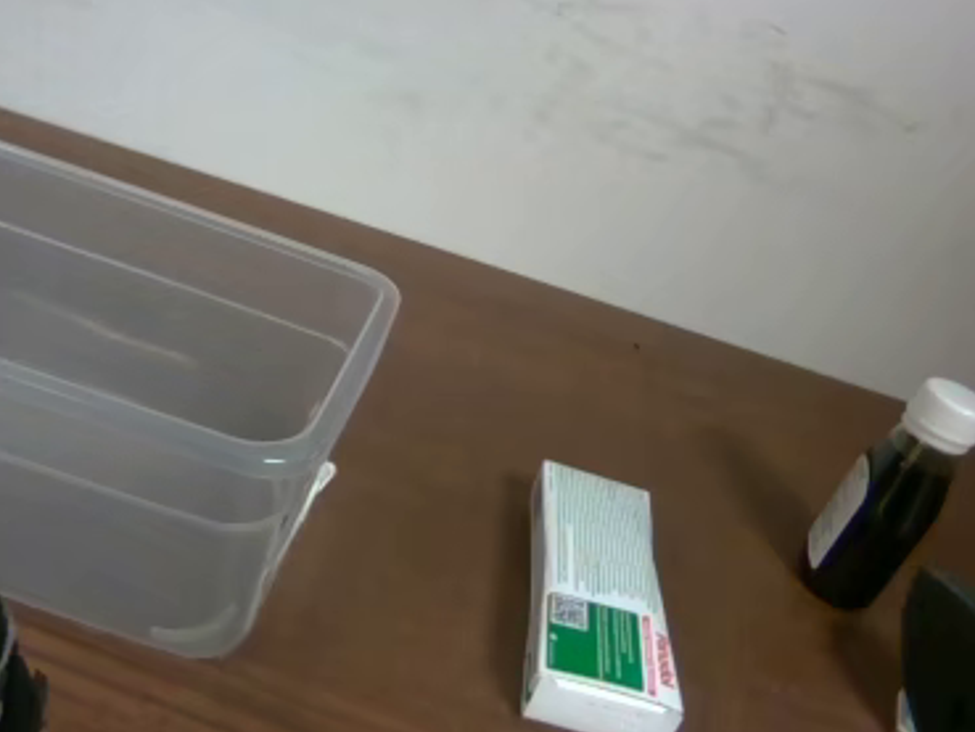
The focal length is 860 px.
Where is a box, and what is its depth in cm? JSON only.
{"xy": [603, 691], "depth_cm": 28.7}
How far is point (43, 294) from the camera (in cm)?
37.0
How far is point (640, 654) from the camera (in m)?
0.30
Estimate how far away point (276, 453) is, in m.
0.24
